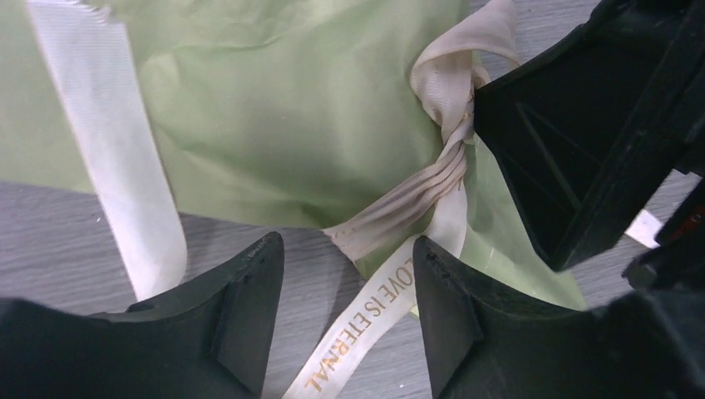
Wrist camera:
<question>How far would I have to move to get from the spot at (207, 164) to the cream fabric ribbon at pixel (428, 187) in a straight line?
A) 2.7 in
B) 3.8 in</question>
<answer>B)</answer>
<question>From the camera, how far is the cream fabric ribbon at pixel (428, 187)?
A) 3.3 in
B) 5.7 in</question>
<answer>B)</answer>
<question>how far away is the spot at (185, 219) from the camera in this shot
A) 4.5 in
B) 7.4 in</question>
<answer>B)</answer>
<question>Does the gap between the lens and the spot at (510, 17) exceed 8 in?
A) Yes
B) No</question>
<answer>B)</answer>
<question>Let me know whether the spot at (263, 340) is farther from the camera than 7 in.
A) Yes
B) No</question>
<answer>B)</answer>
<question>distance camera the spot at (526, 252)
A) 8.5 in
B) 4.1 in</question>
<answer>A)</answer>
